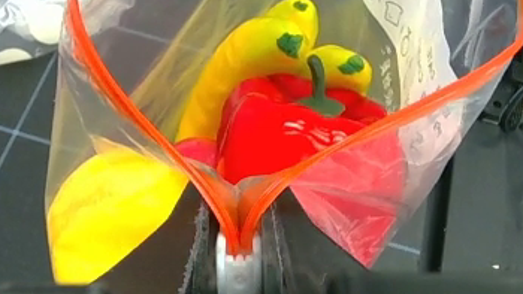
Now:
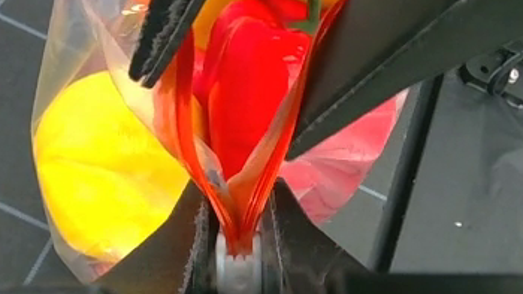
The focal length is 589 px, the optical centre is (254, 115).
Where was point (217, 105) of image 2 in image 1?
hidden
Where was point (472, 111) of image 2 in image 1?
[492, 148]
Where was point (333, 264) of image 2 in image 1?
on the gripper
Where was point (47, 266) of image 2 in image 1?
out of view
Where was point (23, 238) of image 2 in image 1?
out of view
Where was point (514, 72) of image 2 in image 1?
out of view
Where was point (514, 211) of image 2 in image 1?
out of view
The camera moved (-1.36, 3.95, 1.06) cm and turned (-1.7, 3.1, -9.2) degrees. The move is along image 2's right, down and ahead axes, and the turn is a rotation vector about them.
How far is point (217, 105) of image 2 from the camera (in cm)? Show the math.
Same point in image 1: hidden, so can't triangulate
Depth by eye ≈ 19.4 cm
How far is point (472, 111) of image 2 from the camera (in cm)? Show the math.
Same point in image 1: (492, 148)
Lens distortion: small
Without the rotation = (492, 148) rotated by (1.7, -3.1, 9.2) degrees = (449, 164)
Disparity in y = 164 - 111 = 53 px
Pixels from centre = 164 - 115 = 49 px
Depth = (focal length × move down - pixels from centre × move ahead) / disparity = (589 × 3.95 - 49 × 1.06) / 53 = (2326.55 - 51.94) / 53 = 2274.61 / 53 = 42.9 cm
